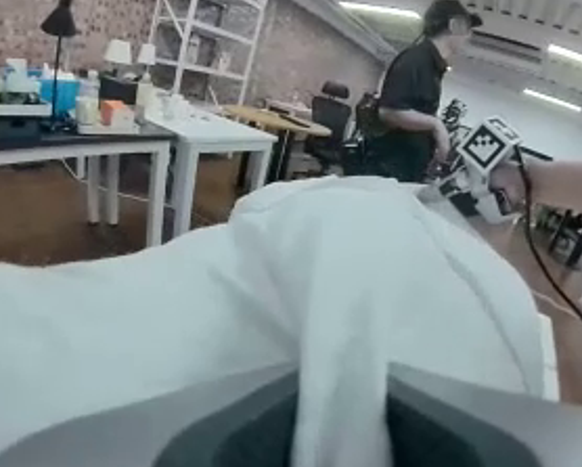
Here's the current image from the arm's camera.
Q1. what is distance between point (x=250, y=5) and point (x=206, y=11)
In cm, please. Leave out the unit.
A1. 57

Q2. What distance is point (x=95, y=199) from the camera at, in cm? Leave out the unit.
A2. 179

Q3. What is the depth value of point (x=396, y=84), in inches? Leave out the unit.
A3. 44

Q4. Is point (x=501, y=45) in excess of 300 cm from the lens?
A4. yes

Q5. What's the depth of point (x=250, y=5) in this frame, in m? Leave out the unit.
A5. 2.96

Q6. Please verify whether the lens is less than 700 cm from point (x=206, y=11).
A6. yes

